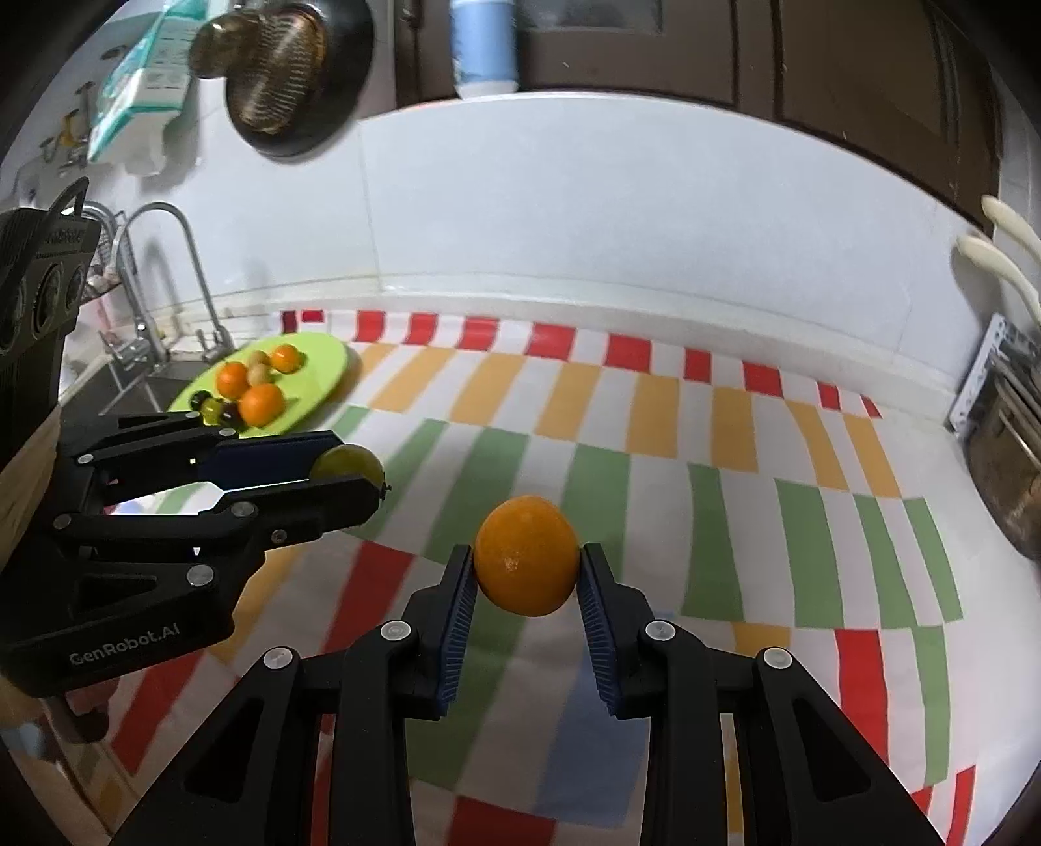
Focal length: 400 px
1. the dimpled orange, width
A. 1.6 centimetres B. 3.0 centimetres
B
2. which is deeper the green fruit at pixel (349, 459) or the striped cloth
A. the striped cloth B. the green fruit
A
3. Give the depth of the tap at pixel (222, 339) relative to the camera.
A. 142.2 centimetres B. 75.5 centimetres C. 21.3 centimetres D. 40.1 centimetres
D
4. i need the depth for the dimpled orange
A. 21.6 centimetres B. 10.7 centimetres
B
